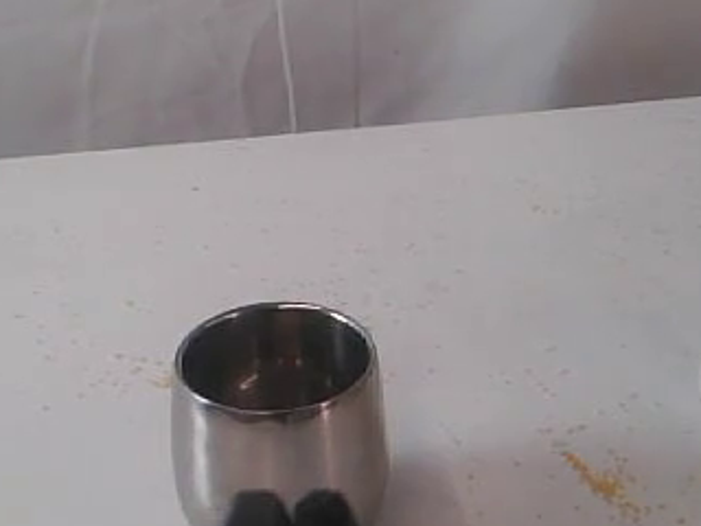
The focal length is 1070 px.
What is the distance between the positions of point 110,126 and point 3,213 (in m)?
0.157

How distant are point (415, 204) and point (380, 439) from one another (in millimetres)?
282

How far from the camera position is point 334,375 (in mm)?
372

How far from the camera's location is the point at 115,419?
447 mm

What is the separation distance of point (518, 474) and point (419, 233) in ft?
0.670

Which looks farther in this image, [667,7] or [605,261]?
[667,7]

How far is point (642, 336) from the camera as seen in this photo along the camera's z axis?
0.497 metres

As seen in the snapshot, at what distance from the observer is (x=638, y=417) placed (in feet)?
1.452

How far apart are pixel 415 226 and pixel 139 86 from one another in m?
0.275

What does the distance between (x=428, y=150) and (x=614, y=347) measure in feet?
0.792

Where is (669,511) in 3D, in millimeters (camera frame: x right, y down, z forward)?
(113, 89, 393)

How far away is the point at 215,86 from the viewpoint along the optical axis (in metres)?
0.775

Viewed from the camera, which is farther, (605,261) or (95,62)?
(95,62)

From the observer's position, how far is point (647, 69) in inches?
31.36

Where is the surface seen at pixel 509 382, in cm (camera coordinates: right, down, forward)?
(6.8, 5.1, 46.7)

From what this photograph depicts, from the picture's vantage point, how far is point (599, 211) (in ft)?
1.991

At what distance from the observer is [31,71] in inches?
29.75

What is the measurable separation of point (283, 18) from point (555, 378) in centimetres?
38.7

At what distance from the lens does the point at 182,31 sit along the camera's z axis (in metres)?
0.754

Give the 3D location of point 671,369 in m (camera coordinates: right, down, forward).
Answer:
(0.137, 0.046, 0.474)

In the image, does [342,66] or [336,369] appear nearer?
[336,369]

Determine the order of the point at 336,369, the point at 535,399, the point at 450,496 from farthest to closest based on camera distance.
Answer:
the point at 535,399
the point at 450,496
the point at 336,369

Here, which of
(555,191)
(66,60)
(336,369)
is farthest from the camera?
(66,60)
